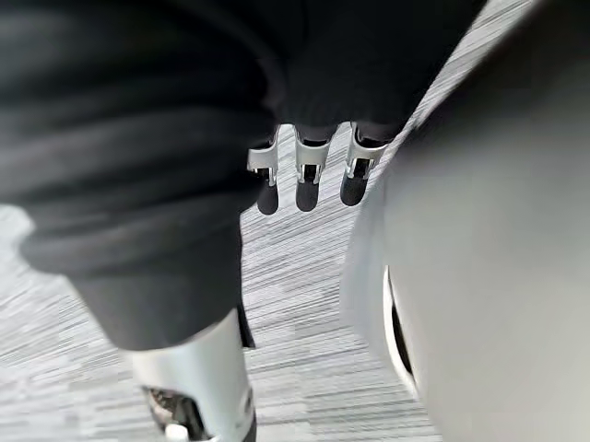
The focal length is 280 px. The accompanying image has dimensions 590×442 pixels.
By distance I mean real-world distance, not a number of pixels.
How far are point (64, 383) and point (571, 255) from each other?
5.218ft

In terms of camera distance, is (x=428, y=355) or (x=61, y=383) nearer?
(x=428, y=355)

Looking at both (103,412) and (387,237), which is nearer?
(387,237)

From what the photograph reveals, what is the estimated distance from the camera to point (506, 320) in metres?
0.071

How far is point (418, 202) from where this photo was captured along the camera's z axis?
0.345 feet

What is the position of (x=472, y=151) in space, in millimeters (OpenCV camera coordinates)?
(55, -24, 82)

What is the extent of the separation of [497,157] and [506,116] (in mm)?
10

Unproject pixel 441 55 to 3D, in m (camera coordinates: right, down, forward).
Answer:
(0.040, -0.046, 0.071)

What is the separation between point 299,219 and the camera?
72.8 cm

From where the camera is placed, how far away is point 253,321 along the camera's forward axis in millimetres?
739

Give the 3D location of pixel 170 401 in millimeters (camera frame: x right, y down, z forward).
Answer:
(-26, 38, 62)

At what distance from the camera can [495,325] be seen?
0.241 ft

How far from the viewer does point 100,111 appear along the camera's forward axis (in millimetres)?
39

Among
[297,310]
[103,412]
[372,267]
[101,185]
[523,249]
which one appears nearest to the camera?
[101,185]

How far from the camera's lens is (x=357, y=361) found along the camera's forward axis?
59.3 centimetres

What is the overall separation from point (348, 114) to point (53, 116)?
0.235ft

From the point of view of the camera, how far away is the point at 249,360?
72.4cm

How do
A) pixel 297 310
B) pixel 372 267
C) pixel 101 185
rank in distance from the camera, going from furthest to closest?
pixel 297 310 > pixel 372 267 > pixel 101 185

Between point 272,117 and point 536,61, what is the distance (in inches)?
2.63

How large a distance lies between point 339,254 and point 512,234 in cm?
59.2

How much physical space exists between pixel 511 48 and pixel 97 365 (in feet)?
4.503

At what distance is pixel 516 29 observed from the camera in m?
0.075

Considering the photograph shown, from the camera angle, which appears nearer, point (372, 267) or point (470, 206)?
point (470, 206)
